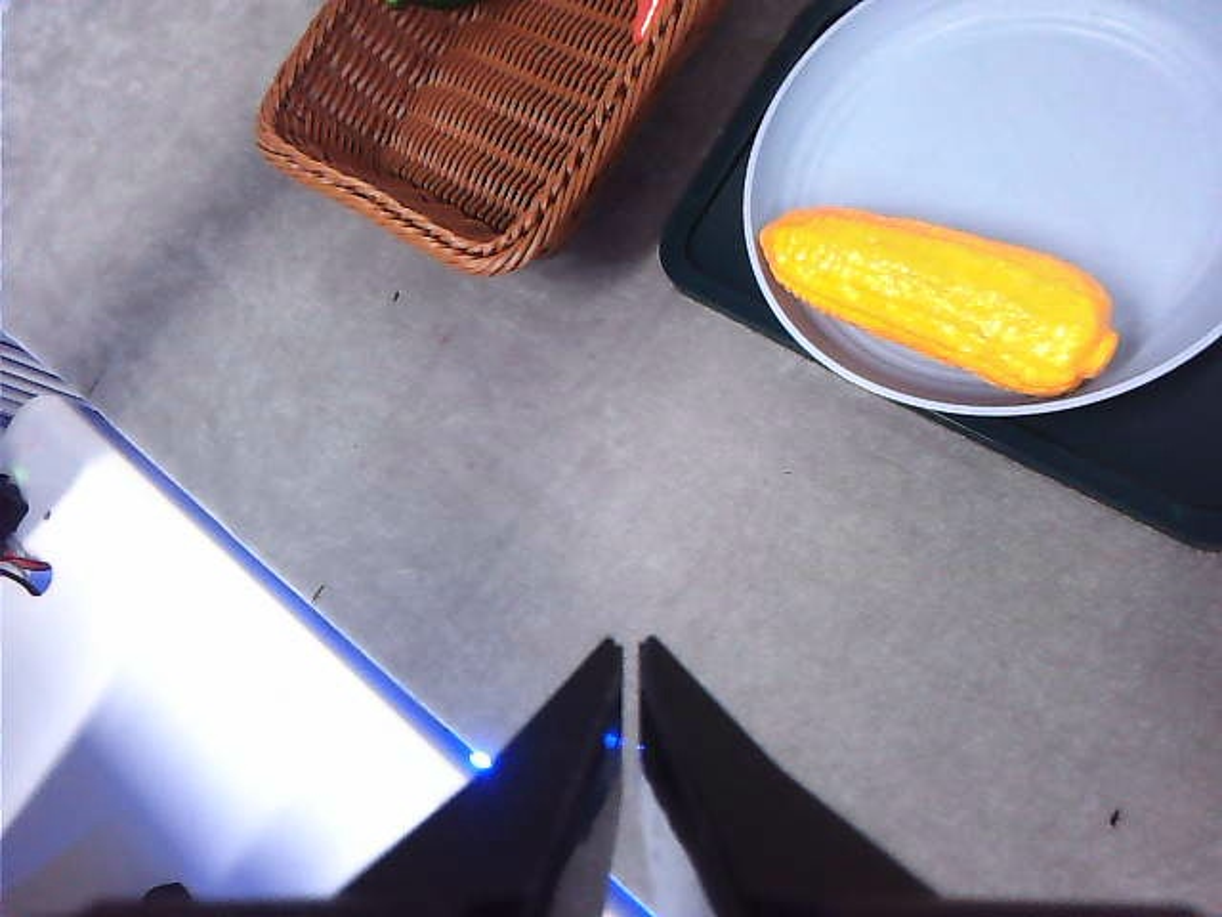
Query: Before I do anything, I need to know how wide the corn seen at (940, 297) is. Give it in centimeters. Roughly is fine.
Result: approx. 5 cm
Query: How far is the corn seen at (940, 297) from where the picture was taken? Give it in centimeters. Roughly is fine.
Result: approx. 31 cm
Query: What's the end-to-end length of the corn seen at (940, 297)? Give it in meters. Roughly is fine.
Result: approx. 0.14 m
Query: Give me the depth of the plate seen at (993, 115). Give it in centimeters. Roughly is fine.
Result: approx. 36 cm
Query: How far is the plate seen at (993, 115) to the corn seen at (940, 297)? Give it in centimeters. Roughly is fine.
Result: approx. 11 cm
